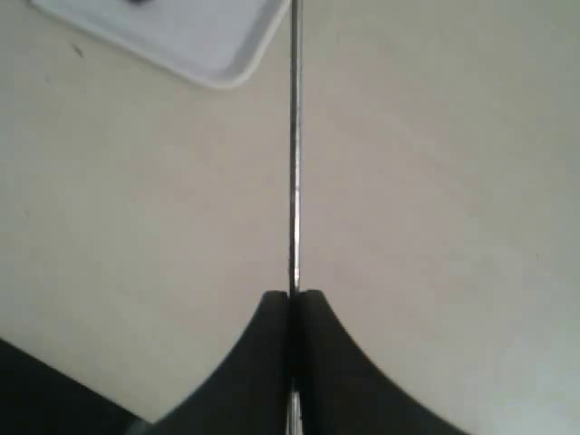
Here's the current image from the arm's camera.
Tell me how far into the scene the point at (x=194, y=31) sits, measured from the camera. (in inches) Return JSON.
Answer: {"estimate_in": 13.9}
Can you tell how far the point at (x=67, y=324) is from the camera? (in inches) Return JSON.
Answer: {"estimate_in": 12.8}
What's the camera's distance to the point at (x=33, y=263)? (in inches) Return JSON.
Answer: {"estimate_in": 12.9}
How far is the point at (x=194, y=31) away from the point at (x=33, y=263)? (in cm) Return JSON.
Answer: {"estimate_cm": 21.2}
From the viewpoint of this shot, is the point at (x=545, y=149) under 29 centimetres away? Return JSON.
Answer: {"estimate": false}
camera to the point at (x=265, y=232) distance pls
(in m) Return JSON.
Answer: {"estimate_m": 0.346}
